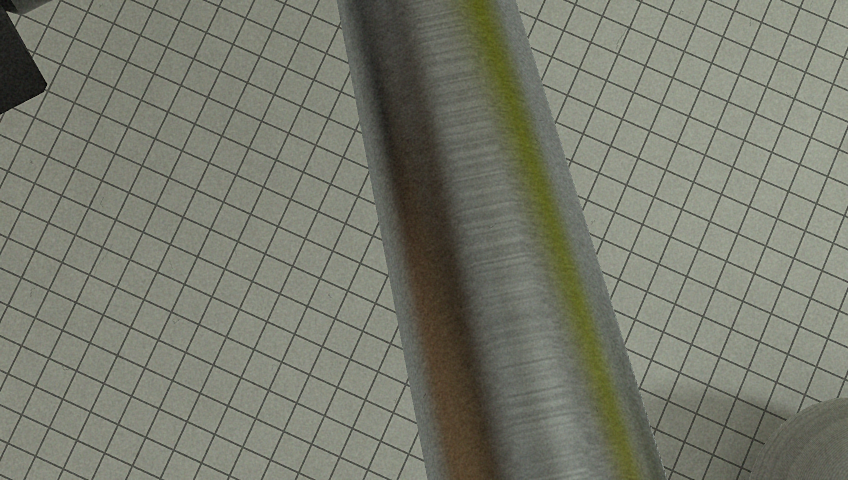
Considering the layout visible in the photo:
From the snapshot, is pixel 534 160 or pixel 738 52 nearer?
pixel 534 160

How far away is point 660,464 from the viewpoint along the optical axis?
0.179m

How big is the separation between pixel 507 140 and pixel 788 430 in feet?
0.630

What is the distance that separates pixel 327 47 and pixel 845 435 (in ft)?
0.729

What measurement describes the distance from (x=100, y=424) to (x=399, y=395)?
0.352ft

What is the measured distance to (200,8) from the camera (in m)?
0.406

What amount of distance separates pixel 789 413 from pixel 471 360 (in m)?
0.244

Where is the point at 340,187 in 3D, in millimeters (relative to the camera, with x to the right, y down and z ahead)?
(-31, -19, 399)

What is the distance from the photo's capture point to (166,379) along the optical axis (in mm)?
391

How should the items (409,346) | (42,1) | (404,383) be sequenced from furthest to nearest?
(404,383) → (42,1) → (409,346)

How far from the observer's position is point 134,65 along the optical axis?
15.91 inches

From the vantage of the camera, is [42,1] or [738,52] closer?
[42,1]

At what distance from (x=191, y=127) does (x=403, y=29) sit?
0.195 m

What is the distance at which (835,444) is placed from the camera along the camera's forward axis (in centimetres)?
33.1

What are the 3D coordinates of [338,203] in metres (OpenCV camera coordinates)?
(-0.031, -0.013, 0.398)

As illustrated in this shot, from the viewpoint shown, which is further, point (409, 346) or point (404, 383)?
point (404, 383)

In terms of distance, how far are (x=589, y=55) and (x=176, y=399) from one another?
196 millimetres

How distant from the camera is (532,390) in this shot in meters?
0.177

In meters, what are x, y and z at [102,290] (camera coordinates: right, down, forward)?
(-0.116, 0.018, 0.395)

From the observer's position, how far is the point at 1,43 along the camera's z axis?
26.9cm

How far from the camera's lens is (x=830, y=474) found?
32.6 cm

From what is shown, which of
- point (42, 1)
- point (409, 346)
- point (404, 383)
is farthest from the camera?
point (404, 383)

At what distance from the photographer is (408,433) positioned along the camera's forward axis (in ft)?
1.276
